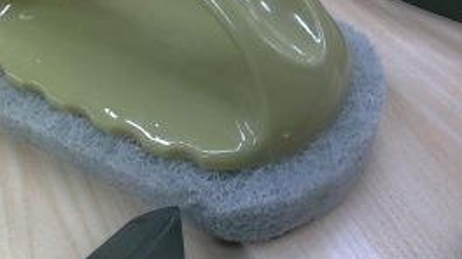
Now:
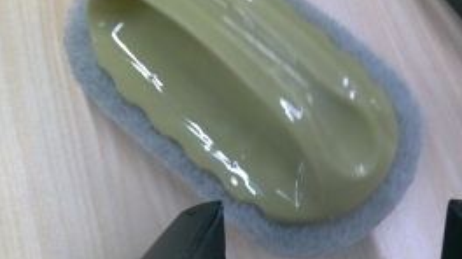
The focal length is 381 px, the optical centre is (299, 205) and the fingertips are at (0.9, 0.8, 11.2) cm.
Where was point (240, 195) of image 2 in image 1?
[164, 147]
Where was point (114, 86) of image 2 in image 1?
[4, 74]
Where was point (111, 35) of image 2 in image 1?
out of view
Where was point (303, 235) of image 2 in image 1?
[256, 178]
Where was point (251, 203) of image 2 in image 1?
[181, 158]
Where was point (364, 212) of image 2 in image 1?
[334, 140]
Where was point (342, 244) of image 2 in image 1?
[312, 178]
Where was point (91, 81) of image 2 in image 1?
out of view
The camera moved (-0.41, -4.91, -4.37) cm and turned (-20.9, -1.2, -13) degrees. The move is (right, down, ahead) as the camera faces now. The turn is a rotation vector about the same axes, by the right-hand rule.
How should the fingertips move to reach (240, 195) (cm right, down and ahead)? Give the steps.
Same point in image 1: (164, 147)
Lens distortion: small
With the camera's turn undone = (164, 147) rotated by (20.9, 1.2, 13) degrees = (189, -43)
Shift in y = -43 - 195 = -238 px
Pixels from centre = -43 - 205 = -248 px
Depth = (focal length * move down - pixels from centre * move ahead) / shift = (381 * (-4.91) - (-248) * (-4.37)) / (-238) = (-1870.71 - 1083.76) / (-238) = -2954.47 / (-238) = 12.4 cm
Right of the camera = (x - centre x) * depth / focal length = (240 - 299) * 12.4 / 381 = -1.9 cm
Down from the camera = (y - centre y) * depth / focal length = (195 - 205) * 12.4 / 381 = -0.3 cm
From the fingertips = (right, down, depth) - fingertips = (-1.9, -0.3, 12.4) - (0.9, 0.8, 11.2) = (-2.8, -1.1, 1.2) cm
Between the fingers? maybe
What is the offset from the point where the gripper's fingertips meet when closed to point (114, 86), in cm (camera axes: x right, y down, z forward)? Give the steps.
Same point in image 1: (4, 74)
Lens distortion: small
With the camera's turn undone = (4, 74) rotated by (20.9, 1.2, 13) degrees = (3, -196)
Shift in y = -196 - 86 = -282 px
Pixels from centre = -196 - 205 = -401 px
Depth = (focal length * move down - pixels from centre * move ahead) / shift = (381 * (-4.91) - (-401) * (-4.37)) / (-282) = (-1870.71 - 1752.37) / (-282) = -3623.08 / (-282) = 12.8 cm
Right of the camera = (x - centre x) * depth / focal length = (114 - 299) * 12.8 / 381 = -6.2 cm
Down from the camera = (y - centre y) * depth / focal length = (86 - 205) * 12.8 / 381 = -4.0 cm
From the fingertips = (right, down, depth) - fingertips = (-6.2, -4.0, 12.8) - (0.9, 0.8, 11.2) = (-7.1, -4.8, 1.6) cm
Between the fingers? no
